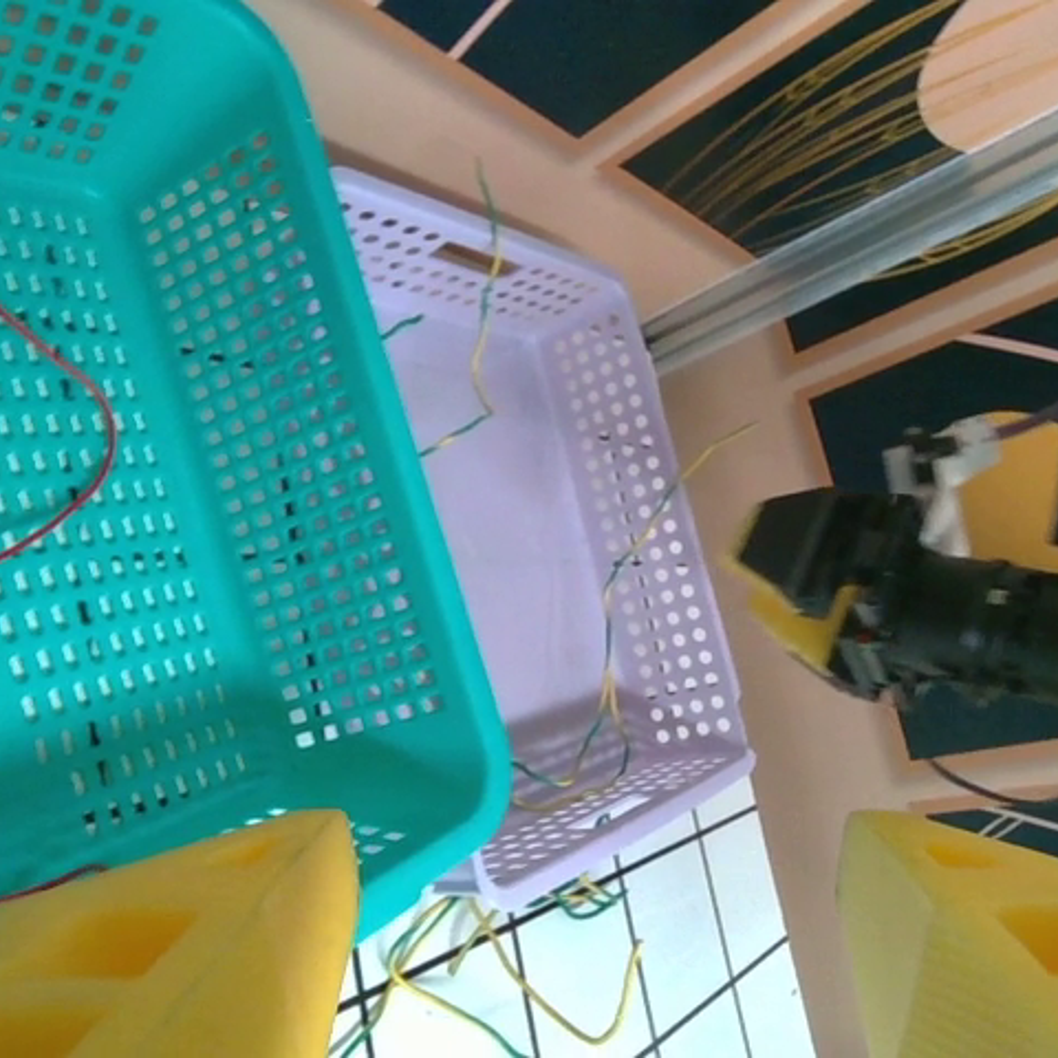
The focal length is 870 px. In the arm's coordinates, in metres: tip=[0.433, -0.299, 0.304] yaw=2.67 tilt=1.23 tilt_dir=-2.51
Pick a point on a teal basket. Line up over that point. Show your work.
Teal basket: at (232, 649)
Spot straight below the gripper: left of the image
Offset right in the image ~ 0.101 m
Offset up in the image ~ 0.130 m
Image right, in the arm's axes = (cos(yaw), sin(yaw)) = (cos(2.67), sin(2.67)) = (-0.891, 0.454)
Image up, in the arm's axes = (-sin(yaw), cos(yaw)) = (-0.454, -0.891)
Move = offset right * image right + offset up * image up = 0.101 * (-0.891, 0.454) + 0.130 * (-0.454, -0.891) = (-0.149, -0.070) m
New position = tip + move = (0.433, -0.299) + (-0.149, -0.070) = (0.284, -0.369) m
Distance to move = sqrt((-0.149)**2 + (-0.070)**2) = 0.165 m
Lined up to begin with (within 0.02 m)? 0.165 >= 0.02, so no
